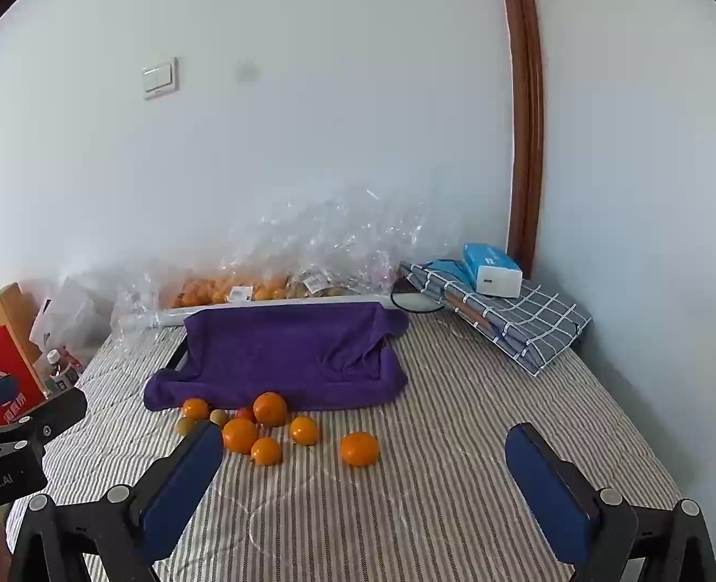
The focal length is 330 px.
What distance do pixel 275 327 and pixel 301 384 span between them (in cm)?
19.6

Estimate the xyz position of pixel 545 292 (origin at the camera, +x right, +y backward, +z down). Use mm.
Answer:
(381, -603, -6)

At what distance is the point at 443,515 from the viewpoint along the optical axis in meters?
0.26

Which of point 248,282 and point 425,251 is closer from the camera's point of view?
point 248,282

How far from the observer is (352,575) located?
20.8 centimetres

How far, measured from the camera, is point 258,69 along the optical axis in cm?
55.7

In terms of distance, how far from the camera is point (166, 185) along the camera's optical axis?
0.63 metres

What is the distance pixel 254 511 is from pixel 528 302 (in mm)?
568

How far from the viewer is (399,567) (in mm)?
214

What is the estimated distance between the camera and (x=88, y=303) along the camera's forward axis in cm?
61.5

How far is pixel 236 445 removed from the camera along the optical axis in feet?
1.06

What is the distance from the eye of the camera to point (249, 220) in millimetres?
693

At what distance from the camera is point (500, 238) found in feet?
2.52

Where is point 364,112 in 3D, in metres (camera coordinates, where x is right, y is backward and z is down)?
(0.012, -0.622, -0.374)

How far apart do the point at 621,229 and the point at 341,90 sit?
0.59 meters

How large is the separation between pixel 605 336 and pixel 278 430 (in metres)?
0.58

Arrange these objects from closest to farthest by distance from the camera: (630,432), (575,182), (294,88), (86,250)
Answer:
(630,432) → (575,182) → (294,88) → (86,250)

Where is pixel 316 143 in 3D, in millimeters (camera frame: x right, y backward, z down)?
(-86, -642, -307)

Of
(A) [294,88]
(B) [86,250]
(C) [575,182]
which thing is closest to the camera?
(C) [575,182]

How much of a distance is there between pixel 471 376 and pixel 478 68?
65.0 centimetres

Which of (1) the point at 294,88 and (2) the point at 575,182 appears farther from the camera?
(1) the point at 294,88

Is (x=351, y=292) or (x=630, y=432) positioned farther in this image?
(x=351, y=292)

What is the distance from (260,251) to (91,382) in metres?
0.44
